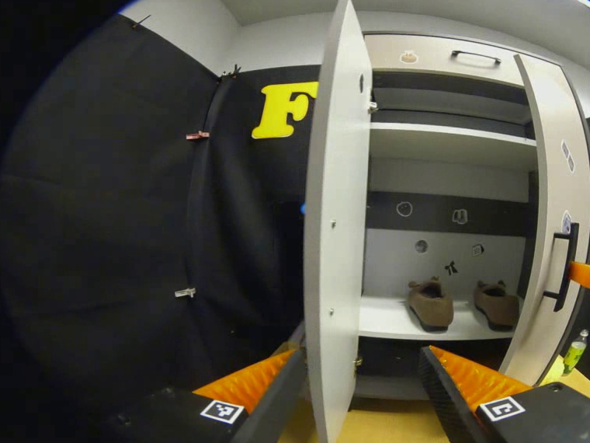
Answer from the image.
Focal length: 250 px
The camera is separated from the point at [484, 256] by 22.0in.
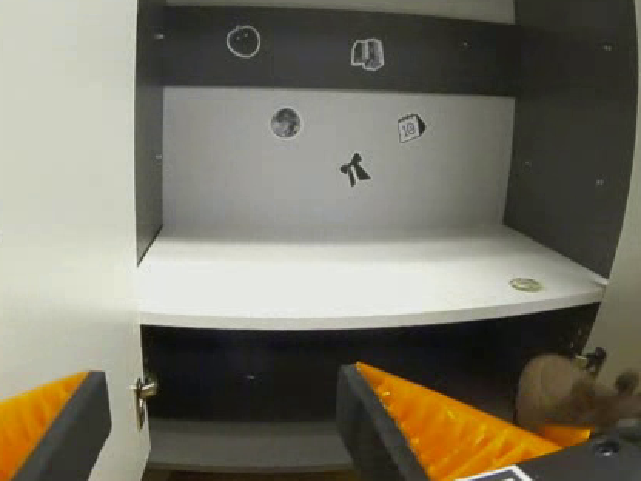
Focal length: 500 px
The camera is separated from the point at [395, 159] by 26.2in.
